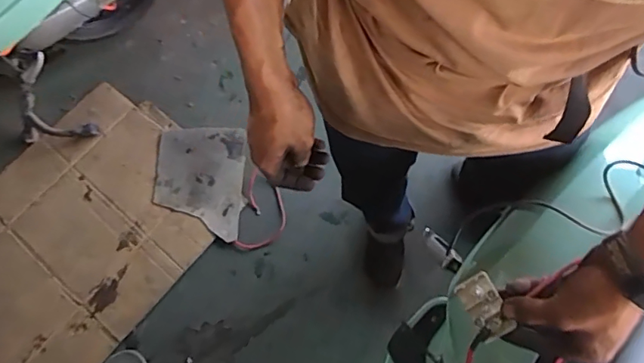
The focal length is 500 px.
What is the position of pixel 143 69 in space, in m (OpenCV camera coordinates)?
(-0.555, -0.360, 1.596)

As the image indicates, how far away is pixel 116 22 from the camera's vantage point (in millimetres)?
1547

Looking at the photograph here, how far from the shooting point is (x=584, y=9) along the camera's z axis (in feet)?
0.875

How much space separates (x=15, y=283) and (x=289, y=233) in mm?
748

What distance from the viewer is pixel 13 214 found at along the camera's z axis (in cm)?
148.4

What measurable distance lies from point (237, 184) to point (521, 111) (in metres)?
1.071

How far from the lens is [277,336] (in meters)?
1.295

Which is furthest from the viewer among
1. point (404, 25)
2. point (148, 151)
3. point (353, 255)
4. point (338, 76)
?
point (148, 151)

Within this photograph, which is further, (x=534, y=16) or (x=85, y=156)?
(x=85, y=156)

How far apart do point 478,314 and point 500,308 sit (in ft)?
0.074

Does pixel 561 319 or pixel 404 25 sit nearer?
pixel 404 25

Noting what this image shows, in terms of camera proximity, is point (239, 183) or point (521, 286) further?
point (239, 183)

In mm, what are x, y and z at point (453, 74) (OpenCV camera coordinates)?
(100, -82, 367)

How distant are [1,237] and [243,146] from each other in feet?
2.307

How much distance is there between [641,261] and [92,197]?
54.99 inches

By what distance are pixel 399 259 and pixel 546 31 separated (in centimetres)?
101.3

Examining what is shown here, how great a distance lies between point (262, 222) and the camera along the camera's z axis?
1374mm

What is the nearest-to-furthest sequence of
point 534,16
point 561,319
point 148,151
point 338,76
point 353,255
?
point 534,16 < point 561,319 < point 338,76 < point 353,255 < point 148,151

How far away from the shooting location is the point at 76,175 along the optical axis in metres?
1.486

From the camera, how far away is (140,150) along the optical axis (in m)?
1.483

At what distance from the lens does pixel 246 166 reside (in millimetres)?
1423

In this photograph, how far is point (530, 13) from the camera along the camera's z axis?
277 millimetres

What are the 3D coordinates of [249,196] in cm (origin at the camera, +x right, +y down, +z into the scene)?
(-19.1, 3.4, 139.0)
